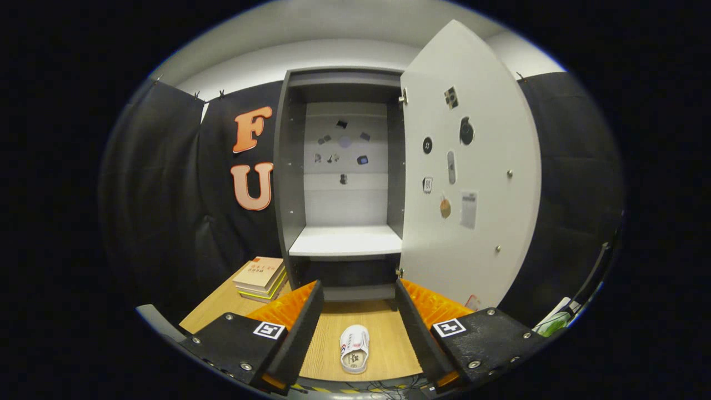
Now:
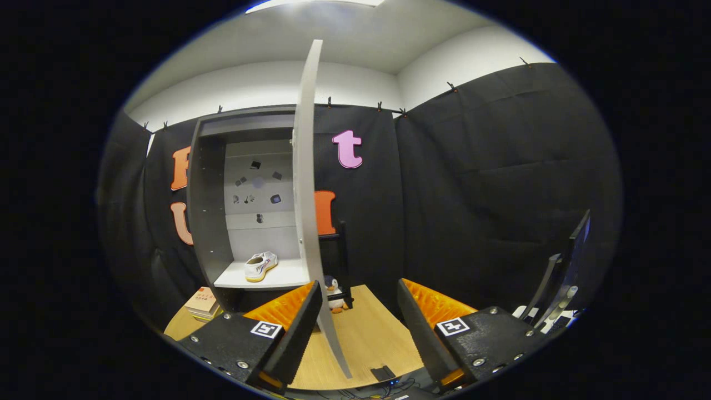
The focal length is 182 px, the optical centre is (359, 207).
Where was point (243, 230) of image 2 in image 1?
[323, 191]
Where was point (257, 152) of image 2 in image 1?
[343, 112]
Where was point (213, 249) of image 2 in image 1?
[292, 210]
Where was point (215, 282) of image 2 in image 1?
[290, 248]
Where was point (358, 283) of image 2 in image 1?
hidden
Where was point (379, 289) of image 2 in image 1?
hidden
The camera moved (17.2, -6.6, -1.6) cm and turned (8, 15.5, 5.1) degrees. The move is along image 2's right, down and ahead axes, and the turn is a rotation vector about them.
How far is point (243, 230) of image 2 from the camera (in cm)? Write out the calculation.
Same point in image 1: (323, 191)
Lens distortion: too large to triangulate
Estimated depth: about 67.0 cm
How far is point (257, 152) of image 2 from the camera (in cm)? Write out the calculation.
Same point in image 1: (343, 112)
Lens distortion: too large to triangulate
Estimated depth: about 68.8 cm
